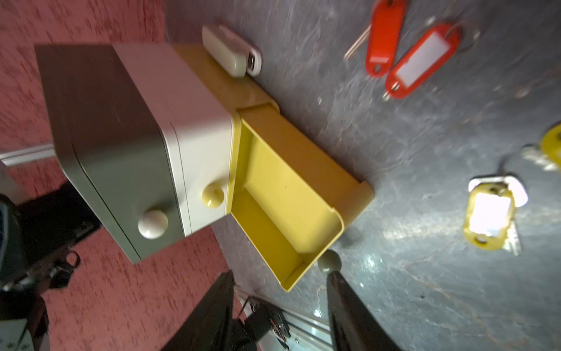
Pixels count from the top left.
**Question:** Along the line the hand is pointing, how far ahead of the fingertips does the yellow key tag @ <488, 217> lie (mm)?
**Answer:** About 46 mm

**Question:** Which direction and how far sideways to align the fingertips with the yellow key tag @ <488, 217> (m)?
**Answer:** 0.145 m to the right

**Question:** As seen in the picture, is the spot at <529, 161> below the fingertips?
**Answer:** No

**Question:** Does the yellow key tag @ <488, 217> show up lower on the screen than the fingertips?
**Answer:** No

